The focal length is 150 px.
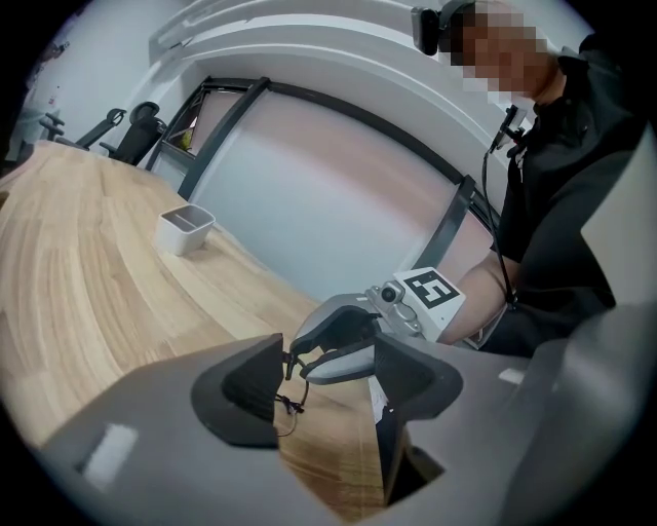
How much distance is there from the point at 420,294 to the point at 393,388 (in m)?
0.13

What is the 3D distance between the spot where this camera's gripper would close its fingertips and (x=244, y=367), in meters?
0.07

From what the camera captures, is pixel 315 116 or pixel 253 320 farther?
pixel 315 116

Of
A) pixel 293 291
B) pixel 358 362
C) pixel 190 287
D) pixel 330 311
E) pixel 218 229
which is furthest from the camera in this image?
pixel 218 229

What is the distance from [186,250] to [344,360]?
0.39m

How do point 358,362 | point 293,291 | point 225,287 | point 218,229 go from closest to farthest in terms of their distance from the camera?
point 358,362
point 225,287
point 293,291
point 218,229

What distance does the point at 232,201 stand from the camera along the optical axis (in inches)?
38.36

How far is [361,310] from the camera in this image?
17.6 centimetres

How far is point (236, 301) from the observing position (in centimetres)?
28.6

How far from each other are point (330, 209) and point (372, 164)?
397 mm

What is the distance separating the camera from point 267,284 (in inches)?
17.20

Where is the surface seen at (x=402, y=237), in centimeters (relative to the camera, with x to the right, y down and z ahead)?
(46.3, -13.8, 88.5)

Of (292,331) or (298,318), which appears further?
(298,318)

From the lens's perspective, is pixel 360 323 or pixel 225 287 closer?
pixel 360 323

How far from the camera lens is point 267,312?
319 mm

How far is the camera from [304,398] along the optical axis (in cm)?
18.3

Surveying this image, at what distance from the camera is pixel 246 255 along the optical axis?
1.734ft

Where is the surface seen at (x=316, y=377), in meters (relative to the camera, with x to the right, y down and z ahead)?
(-0.008, 0.094, 0.107)

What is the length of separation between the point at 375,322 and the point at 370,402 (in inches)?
8.82

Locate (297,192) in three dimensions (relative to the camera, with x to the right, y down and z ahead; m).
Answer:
(-0.189, -0.431, 0.928)

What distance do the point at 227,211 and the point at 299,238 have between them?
0.59 m

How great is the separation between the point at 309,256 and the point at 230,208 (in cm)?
68.3

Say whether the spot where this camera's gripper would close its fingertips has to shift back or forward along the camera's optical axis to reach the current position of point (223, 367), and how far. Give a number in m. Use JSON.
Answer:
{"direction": "back", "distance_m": 0.061}

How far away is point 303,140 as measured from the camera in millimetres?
896

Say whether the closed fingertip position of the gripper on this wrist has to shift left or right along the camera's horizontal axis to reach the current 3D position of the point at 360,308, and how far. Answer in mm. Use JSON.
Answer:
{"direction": "right", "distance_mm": 32}

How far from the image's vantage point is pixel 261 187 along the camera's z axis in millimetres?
947

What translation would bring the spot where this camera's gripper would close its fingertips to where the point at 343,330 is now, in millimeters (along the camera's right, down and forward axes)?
(12, 32, 70)
